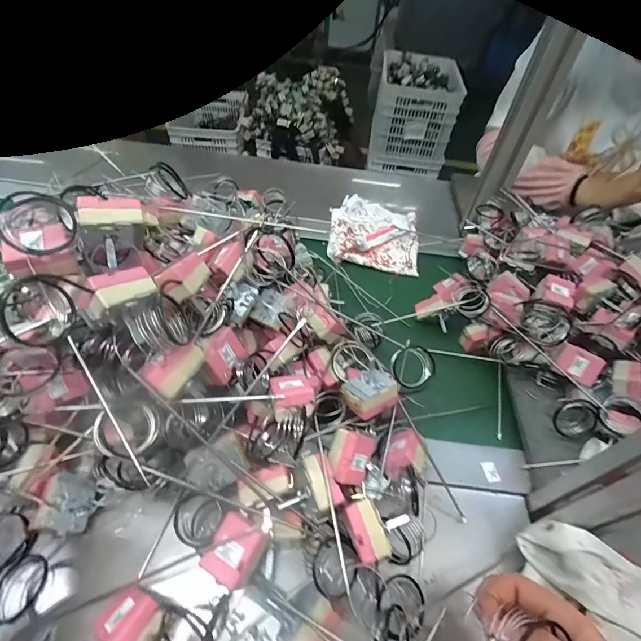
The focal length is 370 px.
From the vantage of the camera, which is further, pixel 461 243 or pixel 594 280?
pixel 461 243

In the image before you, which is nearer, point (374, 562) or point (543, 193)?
point (374, 562)

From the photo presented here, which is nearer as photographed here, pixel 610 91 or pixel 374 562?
pixel 374 562

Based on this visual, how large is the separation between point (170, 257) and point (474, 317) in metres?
0.382

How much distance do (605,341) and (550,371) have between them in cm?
7.0

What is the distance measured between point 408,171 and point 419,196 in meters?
0.143

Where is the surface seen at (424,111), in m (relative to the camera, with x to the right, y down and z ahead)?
(0.411, -0.830, 1.458)

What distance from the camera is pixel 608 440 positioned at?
0.402 m

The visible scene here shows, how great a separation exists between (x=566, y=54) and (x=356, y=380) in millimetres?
458

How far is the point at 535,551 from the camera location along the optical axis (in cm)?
32.0

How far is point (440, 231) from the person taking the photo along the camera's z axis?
175.6 centimetres

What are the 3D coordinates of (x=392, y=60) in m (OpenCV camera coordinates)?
(0.325, -1.177, 1.659)

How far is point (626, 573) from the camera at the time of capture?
0.288 m

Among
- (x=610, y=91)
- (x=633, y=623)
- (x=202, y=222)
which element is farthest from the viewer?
(x=610, y=91)

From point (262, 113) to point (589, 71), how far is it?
127.2 centimetres

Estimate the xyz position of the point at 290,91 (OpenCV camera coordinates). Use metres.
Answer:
(-0.127, -0.982, 1.572)

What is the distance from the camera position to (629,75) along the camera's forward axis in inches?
24.46

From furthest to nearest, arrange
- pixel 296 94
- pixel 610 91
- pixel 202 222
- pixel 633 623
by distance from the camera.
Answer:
pixel 296 94, pixel 610 91, pixel 202 222, pixel 633 623

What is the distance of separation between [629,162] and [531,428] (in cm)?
64.1

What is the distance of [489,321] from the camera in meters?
0.476

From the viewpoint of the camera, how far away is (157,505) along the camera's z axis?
0.346 m

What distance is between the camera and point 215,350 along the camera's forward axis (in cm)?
31.8

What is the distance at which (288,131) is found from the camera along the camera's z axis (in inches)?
63.32
